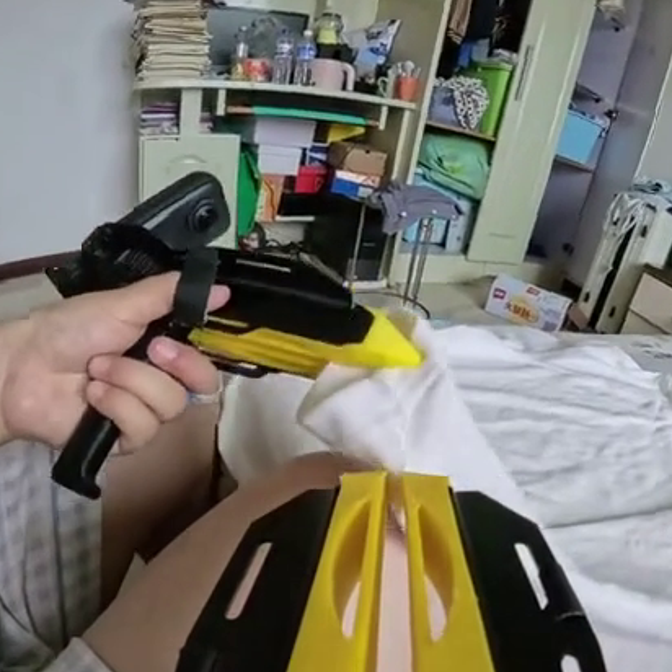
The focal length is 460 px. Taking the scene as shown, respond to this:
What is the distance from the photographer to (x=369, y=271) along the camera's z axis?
286.9 centimetres

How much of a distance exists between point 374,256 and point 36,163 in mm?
2164

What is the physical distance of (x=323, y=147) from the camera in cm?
294.9

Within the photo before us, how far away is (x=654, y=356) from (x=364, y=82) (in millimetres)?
2338

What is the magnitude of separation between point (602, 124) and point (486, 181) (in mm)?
1129

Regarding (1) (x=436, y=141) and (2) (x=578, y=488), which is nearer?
(2) (x=578, y=488)

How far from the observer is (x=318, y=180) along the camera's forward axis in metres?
2.996

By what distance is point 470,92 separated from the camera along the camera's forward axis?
2689 millimetres

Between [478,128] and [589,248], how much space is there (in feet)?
4.136

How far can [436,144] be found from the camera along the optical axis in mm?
2839

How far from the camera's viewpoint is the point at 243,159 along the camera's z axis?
273.6 centimetres

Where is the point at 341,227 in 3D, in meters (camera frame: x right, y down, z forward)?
(0.027, -0.654, 2.834)

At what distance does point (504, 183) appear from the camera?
3.005 metres

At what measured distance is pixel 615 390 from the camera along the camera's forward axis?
0.731 metres

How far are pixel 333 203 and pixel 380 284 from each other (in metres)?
0.584

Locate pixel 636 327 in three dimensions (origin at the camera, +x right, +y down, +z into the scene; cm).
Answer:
(165.0, -15.0, 229.4)

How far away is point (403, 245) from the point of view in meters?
2.980

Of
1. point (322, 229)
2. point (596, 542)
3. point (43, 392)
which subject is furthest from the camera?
point (322, 229)

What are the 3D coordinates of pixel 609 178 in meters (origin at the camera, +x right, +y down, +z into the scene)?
(1.926, -1.291, 3.083)

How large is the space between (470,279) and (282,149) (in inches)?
60.44

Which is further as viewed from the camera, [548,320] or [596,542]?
[548,320]

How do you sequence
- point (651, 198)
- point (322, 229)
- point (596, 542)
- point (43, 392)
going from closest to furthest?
point (43, 392)
point (596, 542)
point (651, 198)
point (322, 229)

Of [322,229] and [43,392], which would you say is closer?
[43,392]
